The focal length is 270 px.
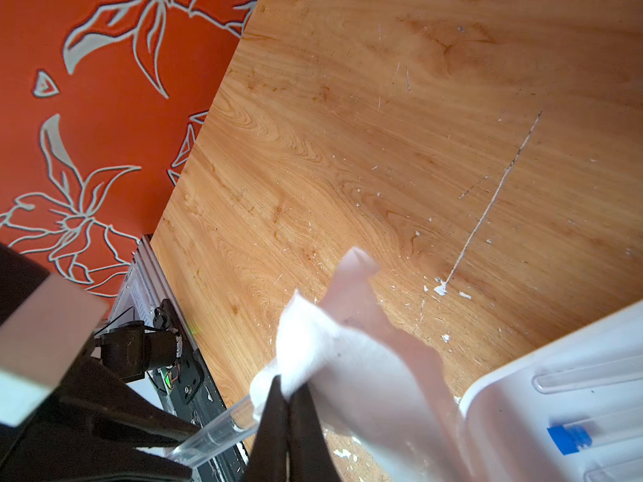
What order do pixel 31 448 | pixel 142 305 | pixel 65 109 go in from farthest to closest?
pixel 142 305
pixel 65 109
pixel 31 448

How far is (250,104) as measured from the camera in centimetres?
49.9

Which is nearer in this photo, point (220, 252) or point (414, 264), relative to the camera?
point (414, 264)

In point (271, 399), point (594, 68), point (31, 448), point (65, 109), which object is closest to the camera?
point (271, 399)

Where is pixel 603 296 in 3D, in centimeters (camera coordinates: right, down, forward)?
(21.2, 3.9, 23.5)

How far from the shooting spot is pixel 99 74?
455 millimetres

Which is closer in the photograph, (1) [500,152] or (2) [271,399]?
(2) [271,399]

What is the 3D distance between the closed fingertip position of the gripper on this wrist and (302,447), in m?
0.031

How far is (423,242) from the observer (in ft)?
1.003

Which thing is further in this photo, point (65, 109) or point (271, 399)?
point (65, 109)

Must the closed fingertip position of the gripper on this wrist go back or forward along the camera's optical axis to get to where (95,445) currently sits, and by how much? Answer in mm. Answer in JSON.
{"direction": "forward", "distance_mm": 20}

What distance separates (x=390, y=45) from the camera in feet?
1.175

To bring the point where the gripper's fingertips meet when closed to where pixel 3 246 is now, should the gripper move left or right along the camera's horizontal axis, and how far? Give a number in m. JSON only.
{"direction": "left", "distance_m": 0.088}

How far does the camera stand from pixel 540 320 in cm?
25.1

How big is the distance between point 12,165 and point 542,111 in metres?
0.792

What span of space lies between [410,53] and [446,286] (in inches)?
10.32

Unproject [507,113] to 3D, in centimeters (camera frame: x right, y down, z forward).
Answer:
(17.7, -11.5, 28.2)

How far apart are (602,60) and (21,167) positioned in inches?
32.45

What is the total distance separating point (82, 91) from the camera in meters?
0.452

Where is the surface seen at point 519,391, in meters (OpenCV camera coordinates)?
(0.160, 0.115, 0.246)

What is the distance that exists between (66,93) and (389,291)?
0.635 meters

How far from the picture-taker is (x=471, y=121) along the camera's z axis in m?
0.298

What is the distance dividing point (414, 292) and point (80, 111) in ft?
2.133

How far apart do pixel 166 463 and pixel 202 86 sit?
666mm

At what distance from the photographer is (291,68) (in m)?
0.450

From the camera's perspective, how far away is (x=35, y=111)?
419mm

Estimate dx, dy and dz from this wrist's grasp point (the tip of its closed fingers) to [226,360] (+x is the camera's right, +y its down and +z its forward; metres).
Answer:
(-0.152, 0.139, 0.348)
